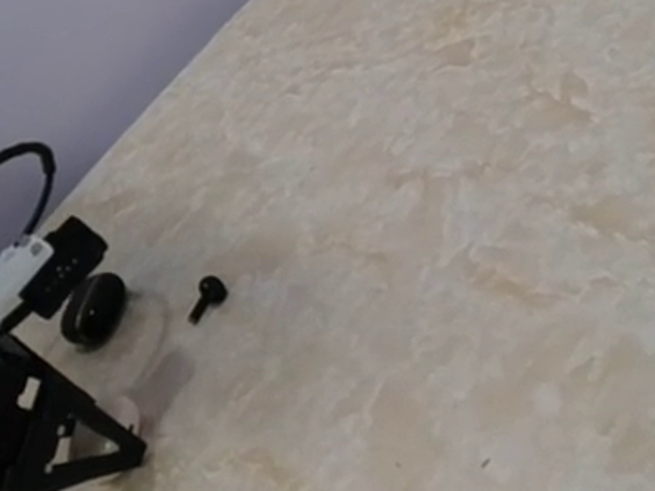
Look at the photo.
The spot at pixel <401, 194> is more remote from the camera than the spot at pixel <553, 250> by 9.8 cm.
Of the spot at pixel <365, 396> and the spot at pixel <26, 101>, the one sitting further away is the spot at pixel <26, 101>.
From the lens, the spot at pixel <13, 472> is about 44.9 cm away.
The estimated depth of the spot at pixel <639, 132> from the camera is 45.0 cm.
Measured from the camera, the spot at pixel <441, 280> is 46.7 cm away.
